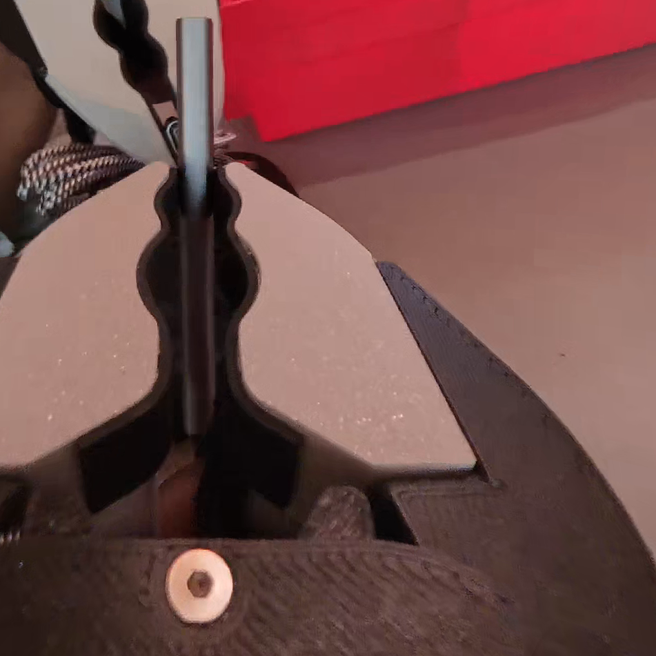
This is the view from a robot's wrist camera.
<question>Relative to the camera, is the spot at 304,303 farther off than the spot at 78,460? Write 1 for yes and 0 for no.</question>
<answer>1</answer>
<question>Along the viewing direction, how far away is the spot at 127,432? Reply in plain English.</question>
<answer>I'd estimate 69 mm.</answer>
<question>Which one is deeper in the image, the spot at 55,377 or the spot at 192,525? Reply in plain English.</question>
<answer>That would be the spot at 192,525.</answer>
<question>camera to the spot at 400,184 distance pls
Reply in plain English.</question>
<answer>318 mm from the camera.</answer>
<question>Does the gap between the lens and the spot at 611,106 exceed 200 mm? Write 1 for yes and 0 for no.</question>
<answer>1</answer>
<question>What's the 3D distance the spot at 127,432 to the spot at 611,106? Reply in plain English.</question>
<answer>Somewhere around 347 mm.</answer>
